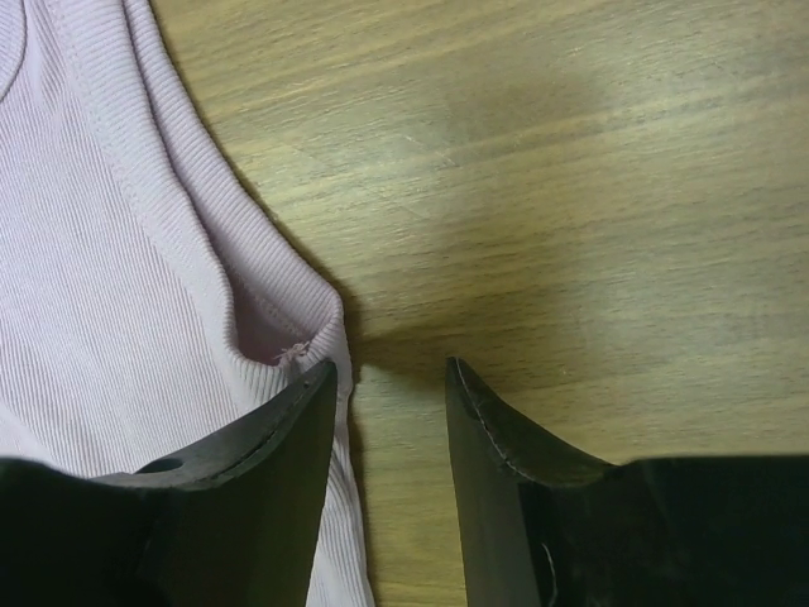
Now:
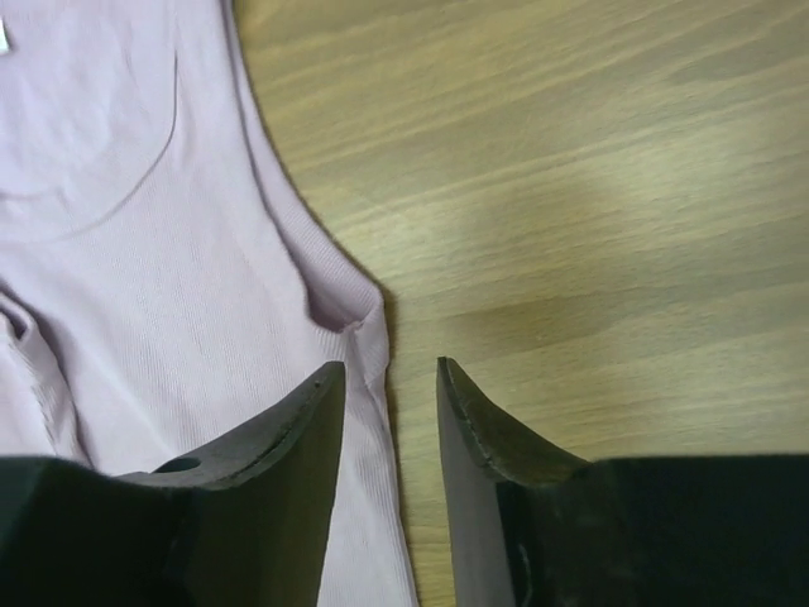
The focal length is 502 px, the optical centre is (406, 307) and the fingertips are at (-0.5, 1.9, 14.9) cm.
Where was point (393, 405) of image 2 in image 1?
[358, 443]
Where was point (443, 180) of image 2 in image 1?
[435, 140]
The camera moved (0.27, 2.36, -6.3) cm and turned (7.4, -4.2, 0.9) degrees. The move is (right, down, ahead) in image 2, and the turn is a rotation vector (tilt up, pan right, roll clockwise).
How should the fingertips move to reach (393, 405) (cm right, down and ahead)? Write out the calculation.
Same point in image 1: (358, 443)
Lens distortion: small
Corrected for the turn = (358, 443) rotated by (-7.4, 4.2, -0.9) degrees = (396, 515)
Disparity in y = 515 - 405 = 110 px
Pixels from centre = 515 - 307 = 208 px
Depth = (focal length * move down - pixels from centre * move ahead) / disparity = (502 * 2.36 - 208 * (-6.3)) / 110 = (1184.72 - (-1310.4)) / 110 = 2495.12 / 110 = 22.7 cm
Right of the camera = (x - centre x) * depth / focal length = (393 - 406) * 22.7 / 502 = -0.6 cm
Down from the camera = (y - centre y) * depth / focal length = (405 - 307) * 22.7 / 502 = 4.4 cm
From the fingertips = (right, down, depth) - fingertips = (-0.6, 4.4, 22.7) - (-0.5, 1.9, 14.9) = (-0.1, 2.5, 7.8) cm
Would closing now pinch that exact spot? no
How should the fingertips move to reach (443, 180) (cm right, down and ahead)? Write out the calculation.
Same point in image 1: (435, 140)
Lens distortion: small
Corrected for the turn = (435, 140) rotated by (-7.4, 4.2, -0.9) degrees = (469, 208)
Disparity in y = 208 - 180 = 28 px
Pixels from centre = 208 - 307 = -99 px
Depth = (focal length * move down - pixels from centre * move ahead) / disparity = (502 * 2.36 - (-99) * (-6.3)) / 28 = (1184.72 - 623.7) / 28 = 561.02 / 28 = 20.0 cm
Right of the camera = (x - centre x) * depth / focal length = (443 - 406) * 20.0 / 502 = 1.5 cm
Down from the camera = (y - centre y) * depth / focal length = (180 - 307) * 20.0 / 502 = -5.1 cm
From the fingertips = (right, down, depth) - fingertips = (1.5, -5.1, 20.0) - (-0.5, 1.9, 14.9) = (2.0, -7.0, 5.1) cm
Would closing now pinch that exact spot? no
